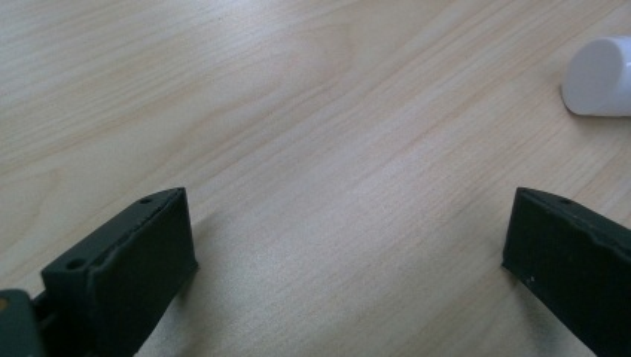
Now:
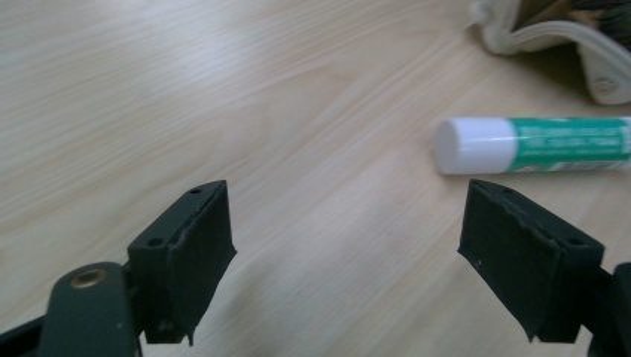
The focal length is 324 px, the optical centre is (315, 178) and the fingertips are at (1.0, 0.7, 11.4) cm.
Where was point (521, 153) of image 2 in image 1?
out of view
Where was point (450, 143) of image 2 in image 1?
[603, 70]
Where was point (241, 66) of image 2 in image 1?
out of view
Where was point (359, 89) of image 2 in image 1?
[461, 12]
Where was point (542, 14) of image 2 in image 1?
out of view
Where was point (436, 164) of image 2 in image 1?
[565, 103]
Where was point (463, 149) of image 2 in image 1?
[626, 76]
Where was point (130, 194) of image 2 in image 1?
[192, 117]
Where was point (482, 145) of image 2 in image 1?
out of view
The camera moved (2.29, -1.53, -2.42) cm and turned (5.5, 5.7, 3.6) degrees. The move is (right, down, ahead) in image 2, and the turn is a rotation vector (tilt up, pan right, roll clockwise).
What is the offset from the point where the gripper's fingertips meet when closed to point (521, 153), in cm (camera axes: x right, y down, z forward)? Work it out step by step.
Same point in image 1: out of view, so can't triangulate
Depth ~ 13.8 cm
Right of the camera = (x - centre x) * depth / focal length = (521 - 315) * 13.8 / 324 = 8.8 cm
Down from the camera = (y - centre y) * depth / focal length = (153 - 178) * 13.8 / 324 = -1.1 cm
Offset = (right, down, depth) - fingertips = (8.8, -1.1, 13.8) - (1.0, 0.7, 11.4) = (7.8, -1.8, 2.4) cm
Between the fingers? no
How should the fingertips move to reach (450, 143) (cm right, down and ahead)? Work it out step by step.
Same point in image 1: (603, 70)
Lens distortion: small
Corrected for the turn = (603, 70) rotated by (-5.5, -5.7, -3.6) degrees = (538, 95)
Parallax in x = 538 - 450 = 88 px
Pixels from centre = 538 - 315 = 223 px
Depth = (focal length * move right - pixels from centre * move ahead) / parallax = (324 * 2.29 - 223 * (-2.42)) / 88 = (741.96 - (-539.66)) / 88 = 1281.62 / 88 = 14.6 cm
Right of the camera = (x - centre x) * depth / focal length = (450 - 315) * 14.6 / 324 = 6.1 cm
Down from the camera = (y - centre y) * depth / focal length = (143 - 178) * 14.6 / 324 = -1.6 cm
Offset = (right, down, depth) - fingertips = (6.1, -1.6, 14.6) - (1.0, 0.7, 11.4) = (5.1, -2.3, 3.2) cm
Between the fingers? no
